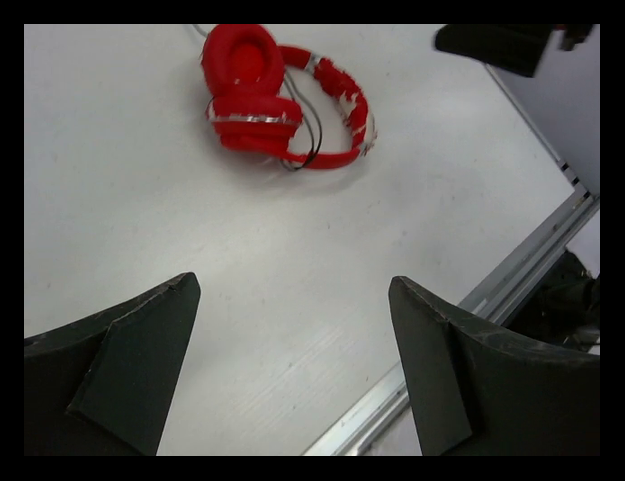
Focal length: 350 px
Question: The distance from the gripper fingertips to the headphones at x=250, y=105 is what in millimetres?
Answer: approximately 224 mm

